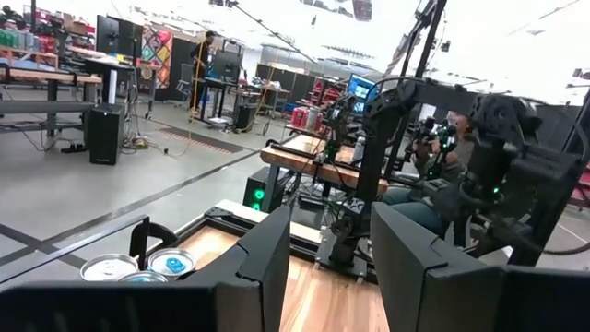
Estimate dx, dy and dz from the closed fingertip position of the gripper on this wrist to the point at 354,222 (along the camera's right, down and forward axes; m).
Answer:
(0.122, 0.106, 0.577)

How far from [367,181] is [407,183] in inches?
52.68

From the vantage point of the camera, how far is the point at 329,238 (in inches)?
32.80

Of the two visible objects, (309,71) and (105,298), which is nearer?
(105,298)

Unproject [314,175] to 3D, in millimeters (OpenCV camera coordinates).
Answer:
(108, 43, 1795)

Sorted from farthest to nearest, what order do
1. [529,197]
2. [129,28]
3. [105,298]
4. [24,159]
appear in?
1. [129,28]
2. [24,159]
3. [529,197]
4. [105,298]

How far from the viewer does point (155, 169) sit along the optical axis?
11.285 feet

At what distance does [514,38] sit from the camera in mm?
4072

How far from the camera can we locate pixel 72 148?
3.318 metres

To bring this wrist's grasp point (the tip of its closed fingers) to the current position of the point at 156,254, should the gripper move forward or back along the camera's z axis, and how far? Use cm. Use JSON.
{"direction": "forward", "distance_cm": 24.3}

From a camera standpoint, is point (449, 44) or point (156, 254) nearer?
point (156, 254)

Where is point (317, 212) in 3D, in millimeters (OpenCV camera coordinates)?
(196, 417, 2828)

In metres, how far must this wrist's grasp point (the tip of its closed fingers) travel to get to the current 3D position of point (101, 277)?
0.312

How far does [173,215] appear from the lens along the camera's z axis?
2.559 metres

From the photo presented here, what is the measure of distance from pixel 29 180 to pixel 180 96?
372.5 centimetres

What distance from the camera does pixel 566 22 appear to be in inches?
151.79

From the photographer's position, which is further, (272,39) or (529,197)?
(272,39)

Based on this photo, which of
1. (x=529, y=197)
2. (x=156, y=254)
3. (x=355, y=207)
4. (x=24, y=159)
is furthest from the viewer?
(x=24, y=159)

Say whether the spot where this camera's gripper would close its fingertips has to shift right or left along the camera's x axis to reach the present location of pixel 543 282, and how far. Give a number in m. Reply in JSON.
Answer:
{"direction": "right", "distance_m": 0.023}

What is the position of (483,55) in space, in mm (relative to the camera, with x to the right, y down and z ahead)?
(2685, -1619, 4253)

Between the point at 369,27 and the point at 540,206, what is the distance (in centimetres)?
480.0

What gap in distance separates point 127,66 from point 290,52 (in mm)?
2577

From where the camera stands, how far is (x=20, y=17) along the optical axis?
324.8cm

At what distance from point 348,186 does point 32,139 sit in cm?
369.0

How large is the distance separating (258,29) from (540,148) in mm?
5395

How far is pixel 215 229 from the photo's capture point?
791 millimetres

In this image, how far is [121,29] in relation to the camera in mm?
4081
